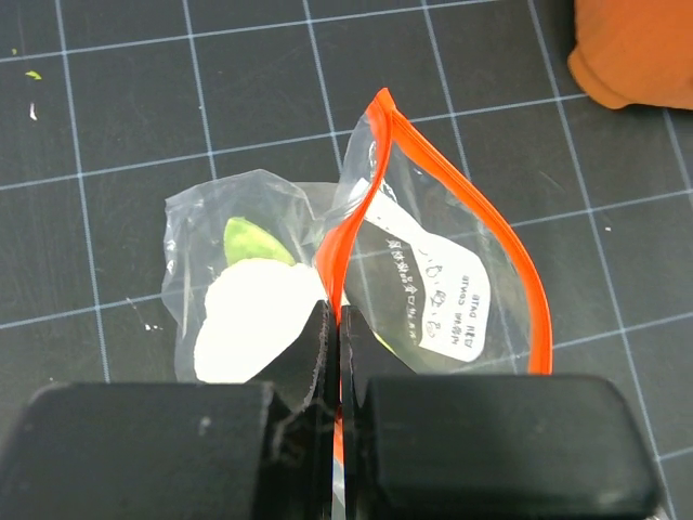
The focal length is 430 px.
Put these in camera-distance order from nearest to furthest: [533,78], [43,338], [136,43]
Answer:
[43,338] → [136,43] → [533,78]

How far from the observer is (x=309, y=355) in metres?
0.097

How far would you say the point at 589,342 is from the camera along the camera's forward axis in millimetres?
359

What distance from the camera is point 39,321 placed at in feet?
1.045

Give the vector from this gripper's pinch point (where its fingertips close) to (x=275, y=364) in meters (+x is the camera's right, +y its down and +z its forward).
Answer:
(-0.012, 0.004, -0.057)

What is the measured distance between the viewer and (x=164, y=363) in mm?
323

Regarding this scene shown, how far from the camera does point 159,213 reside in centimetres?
33.9

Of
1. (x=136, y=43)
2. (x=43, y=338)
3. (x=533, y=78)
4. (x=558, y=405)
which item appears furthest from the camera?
(x=533, y=78)

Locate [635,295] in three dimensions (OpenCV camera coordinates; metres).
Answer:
(0.252, 0.029, 0.370)

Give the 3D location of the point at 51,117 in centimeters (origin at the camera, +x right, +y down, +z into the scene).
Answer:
(-24.0, -11.7, 34.1)

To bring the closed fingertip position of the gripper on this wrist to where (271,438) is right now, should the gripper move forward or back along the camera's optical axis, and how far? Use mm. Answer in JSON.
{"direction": "back", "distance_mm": 112}

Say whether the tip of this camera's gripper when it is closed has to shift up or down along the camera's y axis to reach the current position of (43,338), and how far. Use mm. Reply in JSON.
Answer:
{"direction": "down", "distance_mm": 39}

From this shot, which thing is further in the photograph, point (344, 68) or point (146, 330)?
point (344, 68)

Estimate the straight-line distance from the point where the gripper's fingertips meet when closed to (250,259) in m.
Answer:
0.206

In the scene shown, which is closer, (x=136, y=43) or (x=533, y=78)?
(x=136, y=43)

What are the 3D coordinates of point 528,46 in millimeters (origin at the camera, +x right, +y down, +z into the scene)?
(169, -202, 393)

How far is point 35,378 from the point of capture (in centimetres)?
31.3

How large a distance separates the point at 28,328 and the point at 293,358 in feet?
1.047

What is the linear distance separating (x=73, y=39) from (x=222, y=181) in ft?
0.576

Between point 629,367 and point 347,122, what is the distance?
0.320 meters

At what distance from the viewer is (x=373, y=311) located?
35.0cm

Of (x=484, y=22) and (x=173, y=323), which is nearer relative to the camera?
(x=173, y=323)

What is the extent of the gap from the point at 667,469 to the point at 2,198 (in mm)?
581

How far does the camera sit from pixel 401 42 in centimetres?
38.1

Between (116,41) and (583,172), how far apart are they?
422mm

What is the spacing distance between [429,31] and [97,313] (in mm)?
370

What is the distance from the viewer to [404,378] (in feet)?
0.115
